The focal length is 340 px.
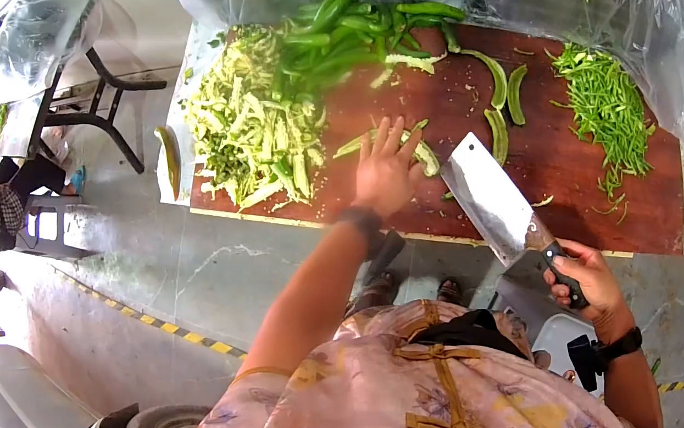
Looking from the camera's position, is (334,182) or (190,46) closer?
(334,182)

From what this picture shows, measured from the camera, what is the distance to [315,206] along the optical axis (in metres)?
0.550

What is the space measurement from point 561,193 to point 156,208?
1515 millimetres

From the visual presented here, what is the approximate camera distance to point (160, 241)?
137.3 cm

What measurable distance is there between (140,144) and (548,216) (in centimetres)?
170.0

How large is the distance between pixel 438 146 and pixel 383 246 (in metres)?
0.192

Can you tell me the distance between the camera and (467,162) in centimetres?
45.9

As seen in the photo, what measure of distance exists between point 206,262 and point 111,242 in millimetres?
615

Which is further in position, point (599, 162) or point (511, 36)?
point (511, 36)

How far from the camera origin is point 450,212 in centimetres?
50.7

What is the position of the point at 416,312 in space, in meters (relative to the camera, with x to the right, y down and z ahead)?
(0.091, 0.121, 0.397)

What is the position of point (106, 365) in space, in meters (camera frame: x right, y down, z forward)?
(-1.261, 0.792, 1.328)

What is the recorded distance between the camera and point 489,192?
0.439 m

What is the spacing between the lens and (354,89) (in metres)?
0.549

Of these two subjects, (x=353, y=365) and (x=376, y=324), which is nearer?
(x=353, y=365)

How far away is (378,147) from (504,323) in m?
0.320

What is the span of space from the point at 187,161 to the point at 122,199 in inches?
43.97

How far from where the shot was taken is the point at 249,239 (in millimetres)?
1318

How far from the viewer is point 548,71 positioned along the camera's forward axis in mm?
494

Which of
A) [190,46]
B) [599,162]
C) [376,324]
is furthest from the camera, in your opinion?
[190,46]

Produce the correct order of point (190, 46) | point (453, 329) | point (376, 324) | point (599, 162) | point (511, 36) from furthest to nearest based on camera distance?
point (190, 46)
point (511, 36)
point (599, 162)
point (376, 324)
point (453, 329)

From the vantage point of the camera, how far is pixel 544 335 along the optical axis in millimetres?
678

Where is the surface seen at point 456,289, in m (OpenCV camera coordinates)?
(0.425, 0.283, 1.196)
